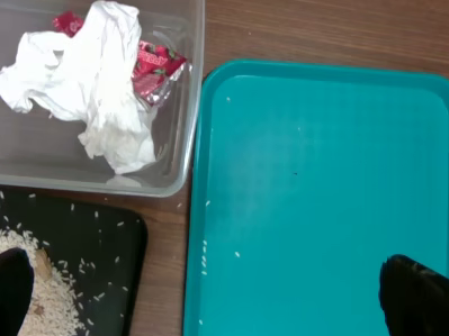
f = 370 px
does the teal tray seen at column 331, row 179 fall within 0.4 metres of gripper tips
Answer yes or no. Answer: Yes
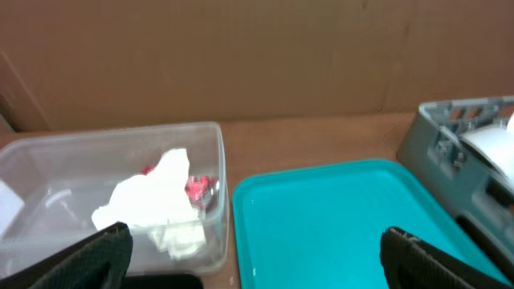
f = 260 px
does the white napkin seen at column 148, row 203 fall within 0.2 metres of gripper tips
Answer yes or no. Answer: No
